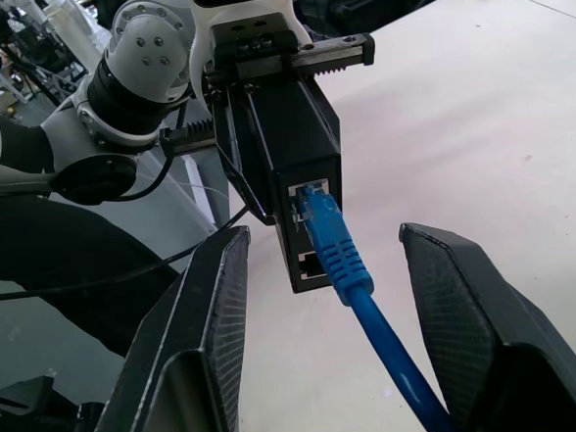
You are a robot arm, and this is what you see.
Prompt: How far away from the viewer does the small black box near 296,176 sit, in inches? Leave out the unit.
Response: 4.6

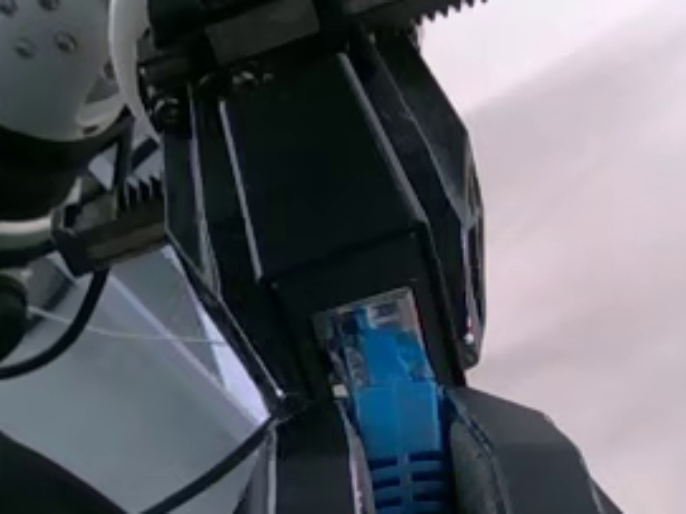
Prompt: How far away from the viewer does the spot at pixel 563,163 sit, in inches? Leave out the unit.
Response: 15.4

